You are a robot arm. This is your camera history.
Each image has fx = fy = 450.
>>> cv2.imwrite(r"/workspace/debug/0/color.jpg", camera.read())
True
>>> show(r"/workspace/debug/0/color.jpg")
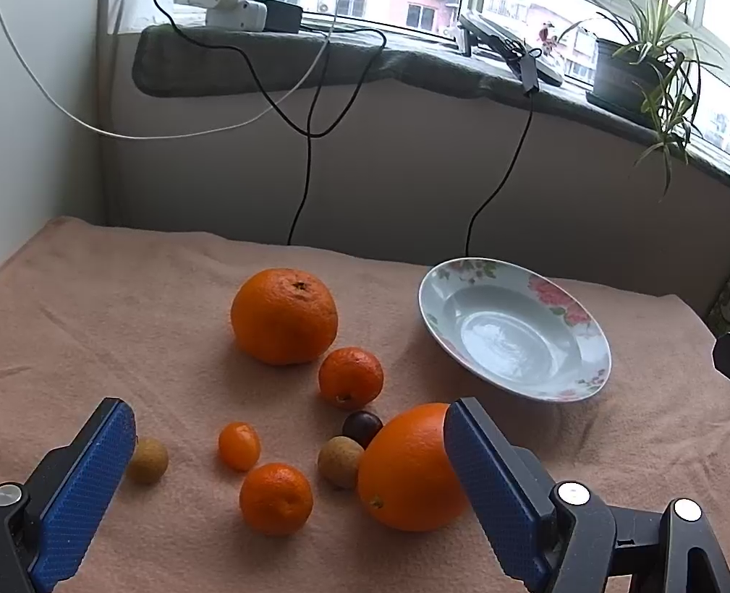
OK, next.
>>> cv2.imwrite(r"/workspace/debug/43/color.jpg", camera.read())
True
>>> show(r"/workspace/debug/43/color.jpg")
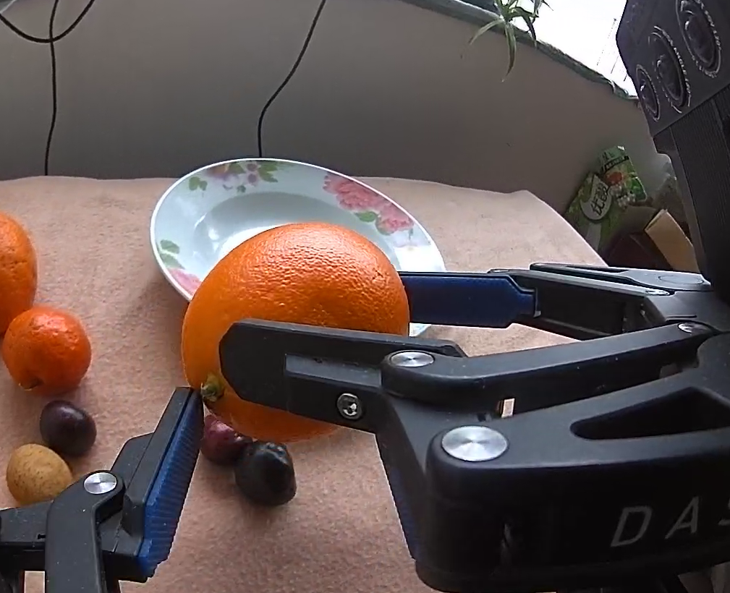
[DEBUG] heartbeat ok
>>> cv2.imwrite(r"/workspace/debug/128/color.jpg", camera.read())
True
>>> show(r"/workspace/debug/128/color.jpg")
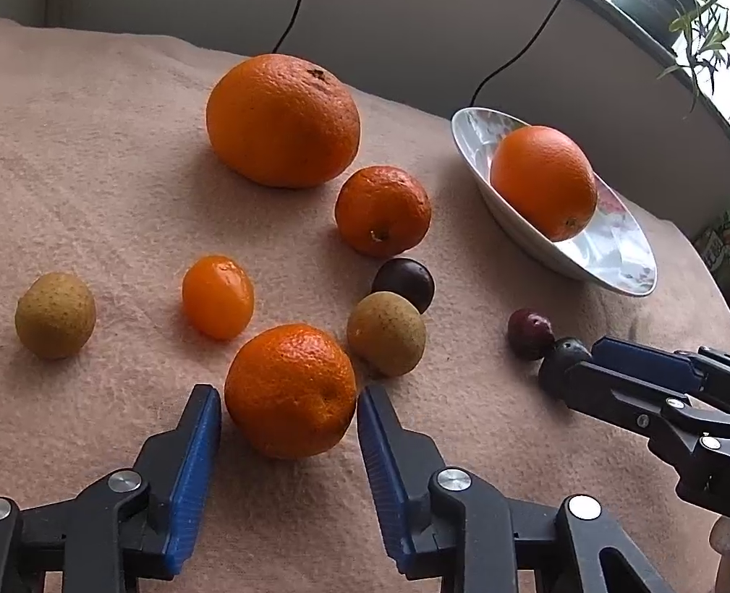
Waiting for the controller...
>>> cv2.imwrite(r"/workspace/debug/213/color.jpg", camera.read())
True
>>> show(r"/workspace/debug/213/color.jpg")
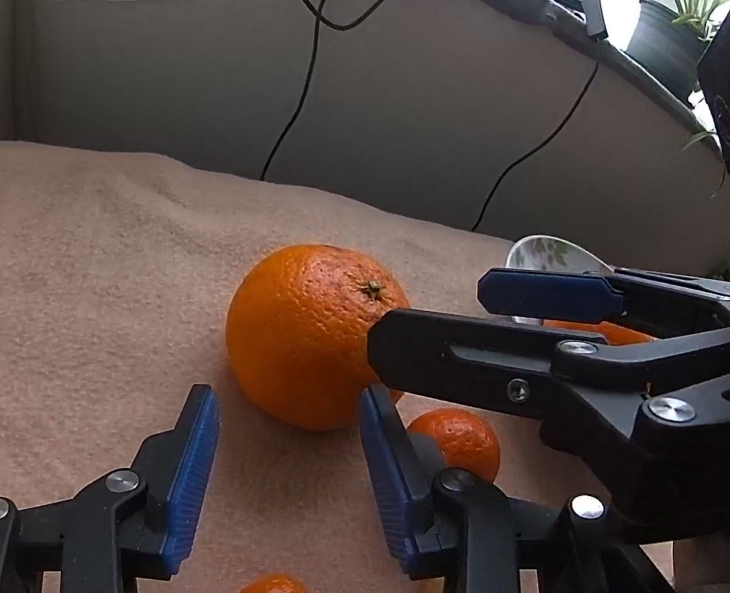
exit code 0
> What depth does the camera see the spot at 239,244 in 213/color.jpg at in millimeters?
215 mm
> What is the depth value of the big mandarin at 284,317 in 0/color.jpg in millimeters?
279 mm
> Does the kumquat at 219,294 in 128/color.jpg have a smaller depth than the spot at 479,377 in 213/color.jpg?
nope
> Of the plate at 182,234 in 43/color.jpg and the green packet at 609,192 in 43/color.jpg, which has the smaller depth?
the plate
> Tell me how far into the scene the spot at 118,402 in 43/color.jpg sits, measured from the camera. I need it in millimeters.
173 mm
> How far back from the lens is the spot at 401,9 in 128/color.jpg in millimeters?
387 mm
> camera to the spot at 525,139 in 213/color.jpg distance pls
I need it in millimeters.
429 mm
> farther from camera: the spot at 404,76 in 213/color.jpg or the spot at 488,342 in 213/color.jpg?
the spot at 404,76 in 213/color.jpg
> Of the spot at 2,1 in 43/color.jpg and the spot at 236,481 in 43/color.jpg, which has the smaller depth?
the spot at 236,481 in 43/color.jpg
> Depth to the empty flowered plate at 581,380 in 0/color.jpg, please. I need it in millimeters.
319 mm
